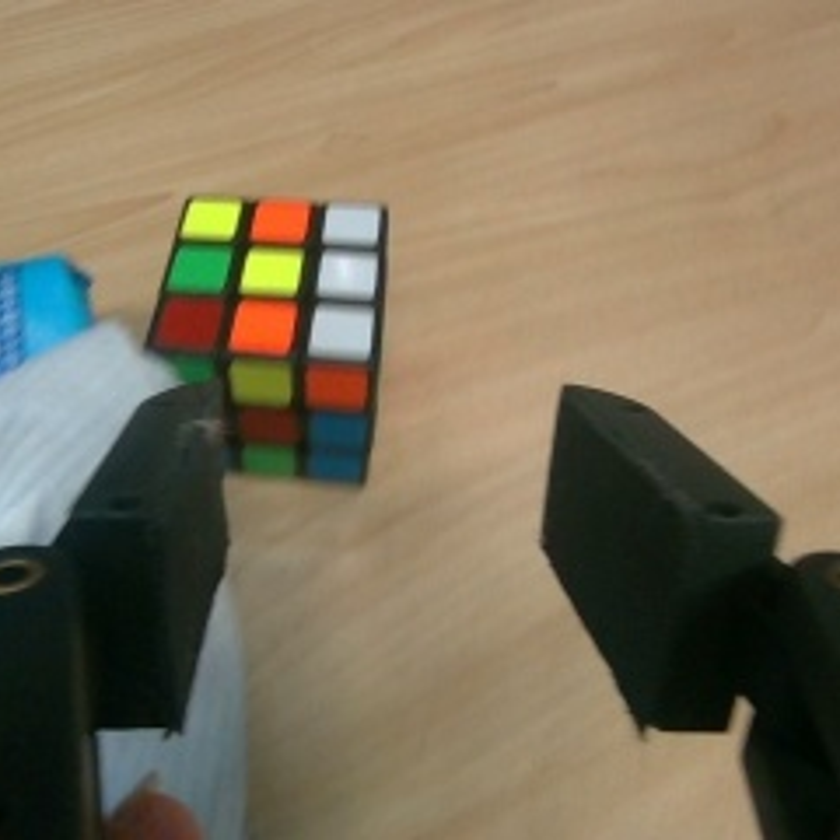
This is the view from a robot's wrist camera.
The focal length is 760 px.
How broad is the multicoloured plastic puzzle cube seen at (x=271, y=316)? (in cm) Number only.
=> 5.4
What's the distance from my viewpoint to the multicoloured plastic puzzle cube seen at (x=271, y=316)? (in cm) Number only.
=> 18.3
